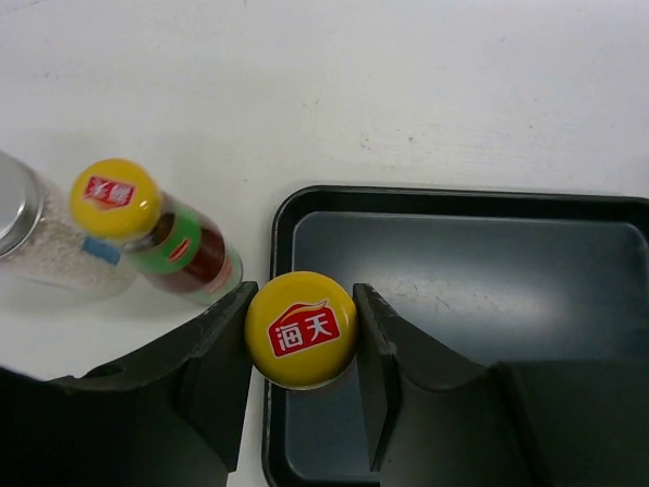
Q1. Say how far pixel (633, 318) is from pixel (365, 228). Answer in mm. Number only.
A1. 237

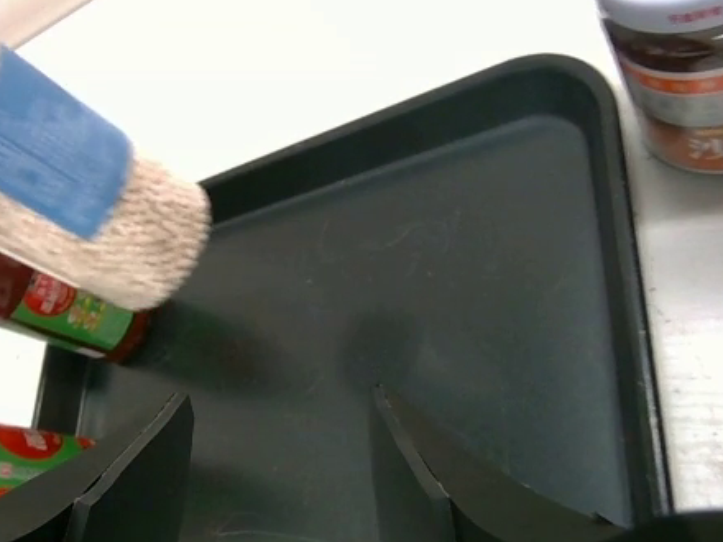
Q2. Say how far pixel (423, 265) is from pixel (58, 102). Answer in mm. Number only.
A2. 164

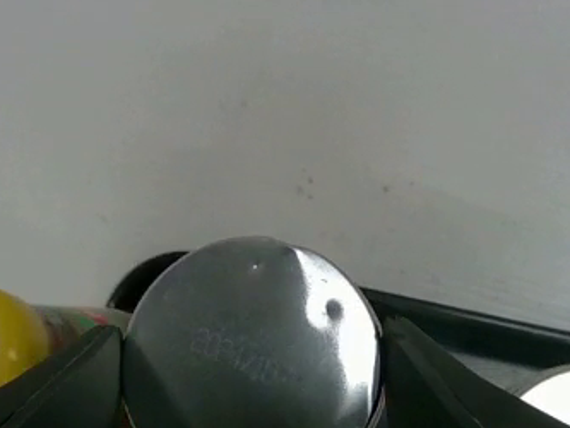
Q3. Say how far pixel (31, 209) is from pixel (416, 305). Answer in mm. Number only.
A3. 219

